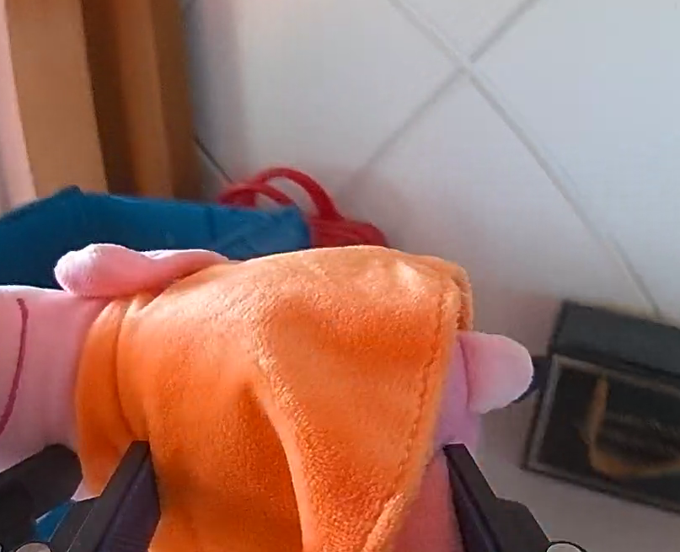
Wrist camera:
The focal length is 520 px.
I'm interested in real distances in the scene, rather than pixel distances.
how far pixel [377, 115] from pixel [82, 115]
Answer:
47.0 centimetres.
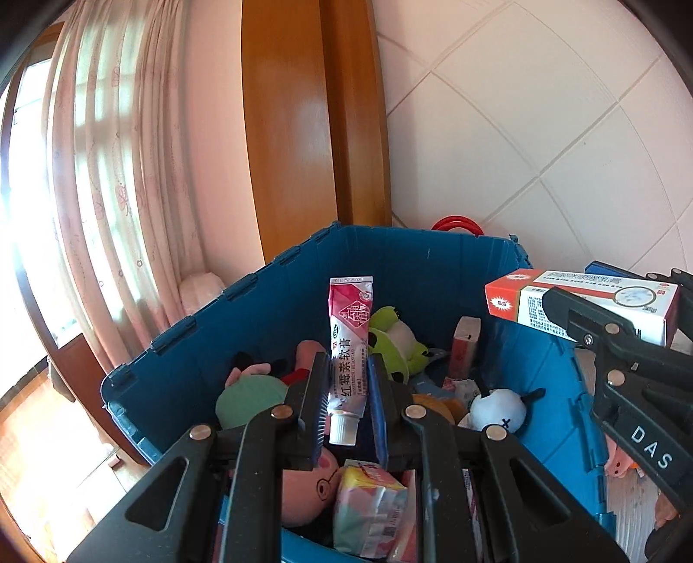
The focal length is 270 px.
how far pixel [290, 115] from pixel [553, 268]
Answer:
85.1 centimetres.
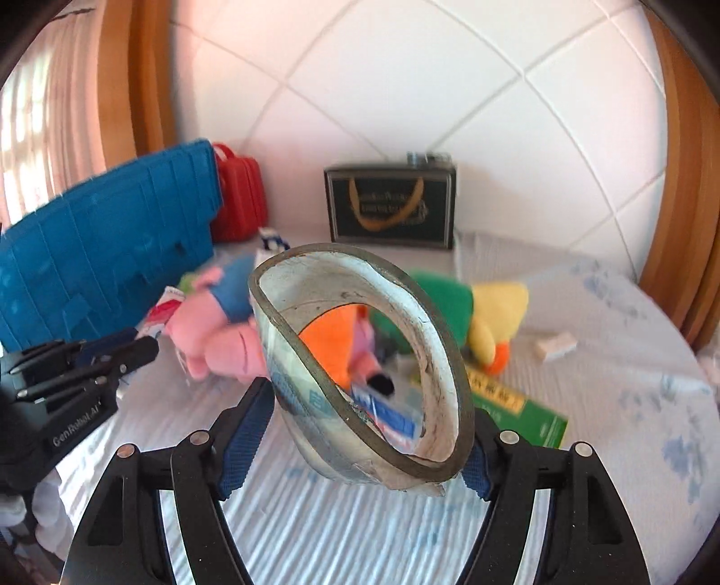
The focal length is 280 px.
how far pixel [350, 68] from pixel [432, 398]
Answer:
71.0 centimetres.
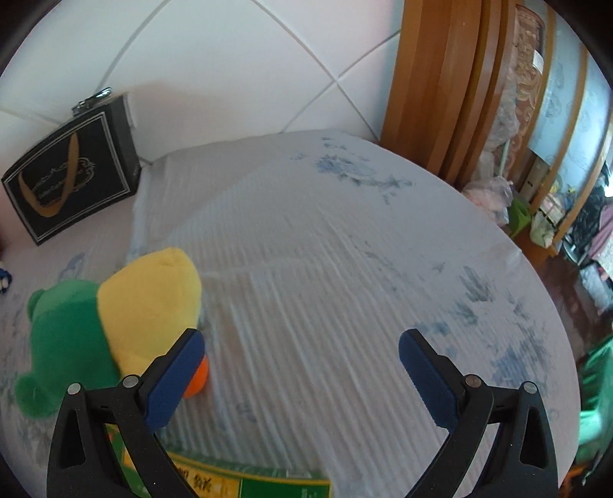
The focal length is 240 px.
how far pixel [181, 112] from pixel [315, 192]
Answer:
33.0 centimetres.
